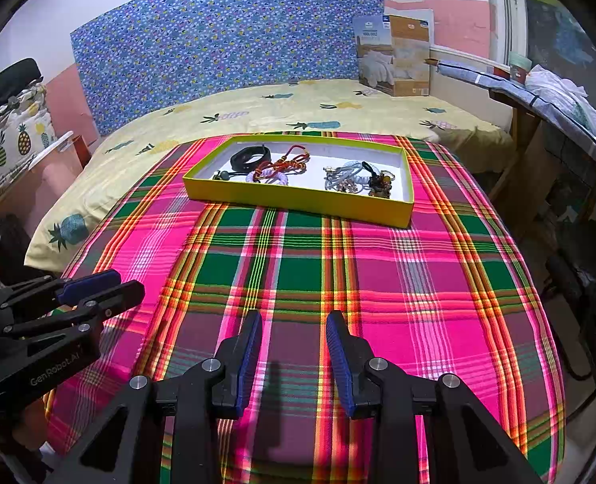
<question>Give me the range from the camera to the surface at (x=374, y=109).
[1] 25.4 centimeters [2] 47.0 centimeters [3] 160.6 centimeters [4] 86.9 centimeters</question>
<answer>4</answer>
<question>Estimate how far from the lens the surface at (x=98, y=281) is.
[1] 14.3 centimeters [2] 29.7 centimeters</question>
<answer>1</answer>
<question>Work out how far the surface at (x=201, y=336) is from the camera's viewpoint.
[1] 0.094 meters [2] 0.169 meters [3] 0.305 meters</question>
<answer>2</answer>
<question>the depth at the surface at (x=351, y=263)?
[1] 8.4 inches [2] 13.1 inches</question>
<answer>1</answer>
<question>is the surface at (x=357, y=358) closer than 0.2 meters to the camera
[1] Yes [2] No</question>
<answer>1</answer>
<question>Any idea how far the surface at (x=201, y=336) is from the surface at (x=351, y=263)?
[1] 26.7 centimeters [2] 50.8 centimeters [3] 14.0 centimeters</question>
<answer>3</answer>
